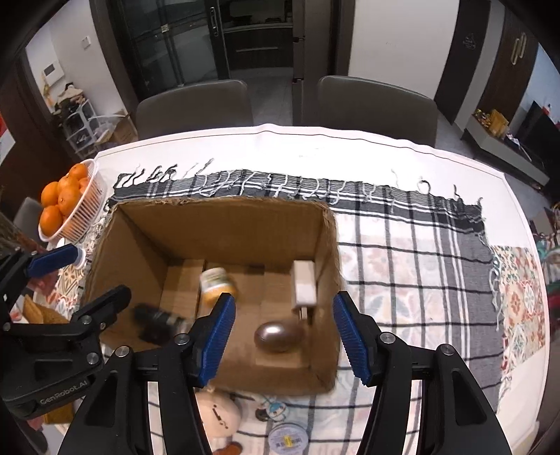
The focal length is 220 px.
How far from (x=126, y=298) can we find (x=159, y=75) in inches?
65.64

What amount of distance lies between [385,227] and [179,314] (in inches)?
13.79

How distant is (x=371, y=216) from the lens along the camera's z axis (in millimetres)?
345

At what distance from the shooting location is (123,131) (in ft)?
3.789

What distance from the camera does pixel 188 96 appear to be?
43.5 cm

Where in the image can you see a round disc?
[287, 436]

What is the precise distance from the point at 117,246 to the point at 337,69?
130.5cm

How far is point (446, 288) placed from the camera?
0.278 meters

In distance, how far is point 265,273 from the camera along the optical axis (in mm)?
291

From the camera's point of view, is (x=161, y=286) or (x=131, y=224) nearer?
(x=131, y=224)

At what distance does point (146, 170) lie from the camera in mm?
430

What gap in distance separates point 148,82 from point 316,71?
1.211m

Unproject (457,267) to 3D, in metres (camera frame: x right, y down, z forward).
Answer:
(0.313, 0.048, 0.292)

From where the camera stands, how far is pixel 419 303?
0.272 meters

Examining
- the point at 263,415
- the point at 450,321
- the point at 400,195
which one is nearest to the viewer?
the point at 263,415

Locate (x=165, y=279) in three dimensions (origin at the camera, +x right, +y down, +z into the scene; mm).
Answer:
(-182, 60, 294)

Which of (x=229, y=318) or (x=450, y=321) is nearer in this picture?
(x=229, y=318)

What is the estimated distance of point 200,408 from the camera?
0.188 m
